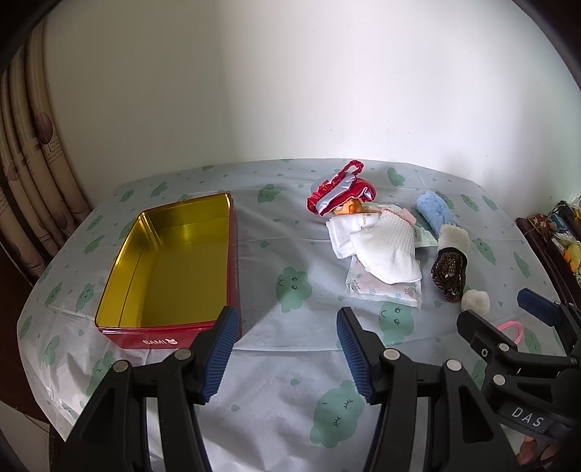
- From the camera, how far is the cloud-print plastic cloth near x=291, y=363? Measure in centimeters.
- 20 centimeters
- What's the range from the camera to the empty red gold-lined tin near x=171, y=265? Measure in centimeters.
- 32 centimeters
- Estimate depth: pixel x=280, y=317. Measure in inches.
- 10 inches
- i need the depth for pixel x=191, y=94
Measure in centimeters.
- 41 centimeters
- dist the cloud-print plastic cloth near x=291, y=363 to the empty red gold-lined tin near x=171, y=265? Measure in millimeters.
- 235 millimeters
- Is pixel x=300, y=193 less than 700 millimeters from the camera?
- yes
